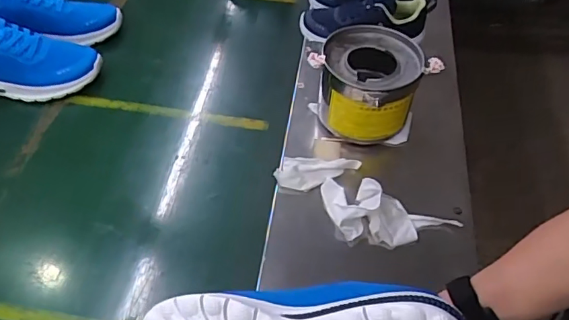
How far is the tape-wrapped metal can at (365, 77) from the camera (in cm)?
72.5
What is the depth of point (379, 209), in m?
0.642
